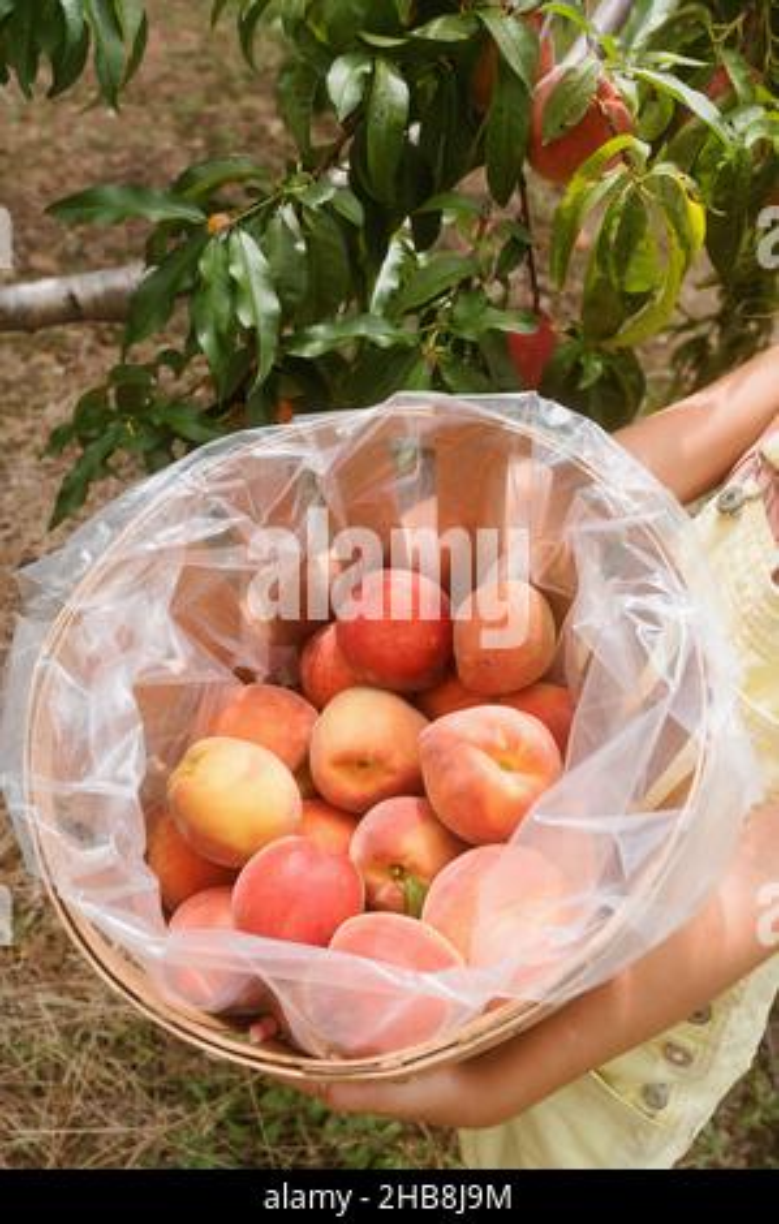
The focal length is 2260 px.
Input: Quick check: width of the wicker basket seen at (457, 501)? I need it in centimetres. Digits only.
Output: 36.6
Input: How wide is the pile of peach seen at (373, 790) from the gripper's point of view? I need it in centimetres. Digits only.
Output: 20.1
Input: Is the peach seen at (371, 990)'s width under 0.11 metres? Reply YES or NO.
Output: YES
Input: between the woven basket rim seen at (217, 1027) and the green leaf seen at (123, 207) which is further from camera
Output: green leaf
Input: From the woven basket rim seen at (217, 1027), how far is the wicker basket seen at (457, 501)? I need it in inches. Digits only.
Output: 13.6
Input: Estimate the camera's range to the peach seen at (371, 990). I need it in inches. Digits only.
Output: 43.9
